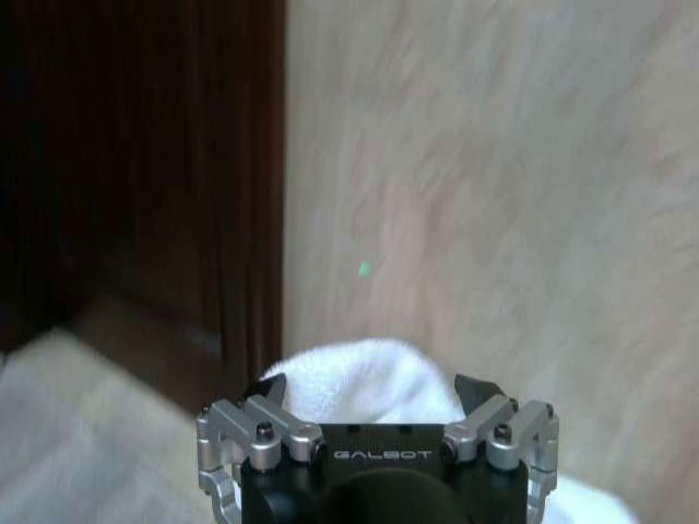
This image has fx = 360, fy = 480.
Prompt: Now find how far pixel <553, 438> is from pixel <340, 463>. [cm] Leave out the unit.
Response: 9.8

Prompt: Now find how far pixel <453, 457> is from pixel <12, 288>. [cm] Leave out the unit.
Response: 107.0

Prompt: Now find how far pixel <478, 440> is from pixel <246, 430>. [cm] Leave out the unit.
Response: 9.0

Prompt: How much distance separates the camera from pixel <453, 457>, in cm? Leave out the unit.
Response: 12.7

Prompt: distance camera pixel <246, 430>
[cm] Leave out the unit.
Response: 13.4

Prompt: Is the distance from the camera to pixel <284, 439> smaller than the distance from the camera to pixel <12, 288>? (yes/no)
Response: Yes

